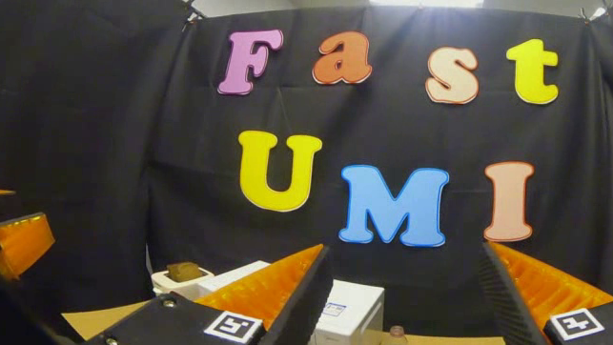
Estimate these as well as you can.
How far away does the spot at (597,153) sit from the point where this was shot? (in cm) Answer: 67.0 cm, roughly.
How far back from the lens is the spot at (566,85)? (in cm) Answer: The camera is 74.8 cm from the spot at (566,85).
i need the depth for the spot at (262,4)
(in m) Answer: Looks like 2.607 m.
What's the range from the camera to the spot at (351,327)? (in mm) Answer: Estimated at 590 mm.
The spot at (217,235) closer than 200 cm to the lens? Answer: Yes
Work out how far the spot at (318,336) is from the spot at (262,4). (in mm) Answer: ~3054 mm
